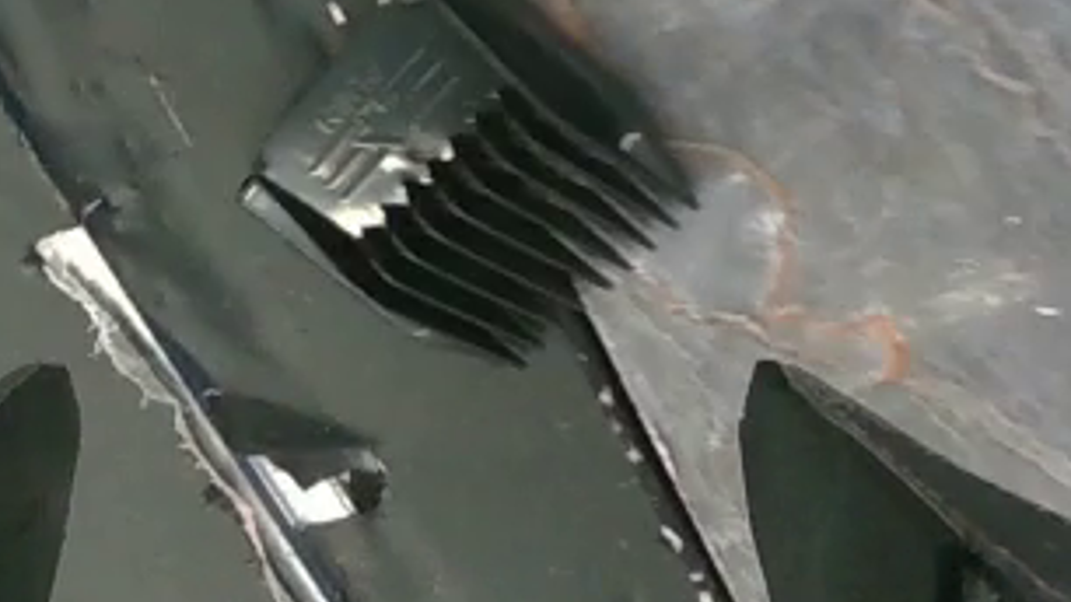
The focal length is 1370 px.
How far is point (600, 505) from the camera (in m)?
0.227
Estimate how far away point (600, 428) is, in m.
0.221
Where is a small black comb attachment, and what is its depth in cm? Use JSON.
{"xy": [470, 166], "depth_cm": 19.5}
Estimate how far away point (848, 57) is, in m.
0.191
